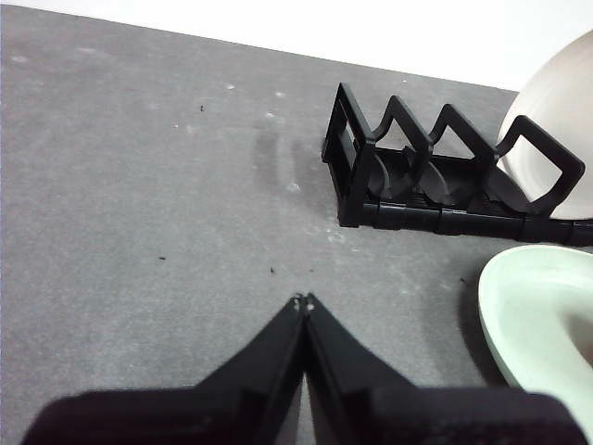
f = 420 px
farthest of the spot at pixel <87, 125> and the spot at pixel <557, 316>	The spot at pixel <87, 125>
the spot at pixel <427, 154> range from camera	32.6 cm
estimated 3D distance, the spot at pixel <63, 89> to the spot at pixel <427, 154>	37.8 cm
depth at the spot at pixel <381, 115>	56.8 cm
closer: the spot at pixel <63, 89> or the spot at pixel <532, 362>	The spot at pixel <532, 362>
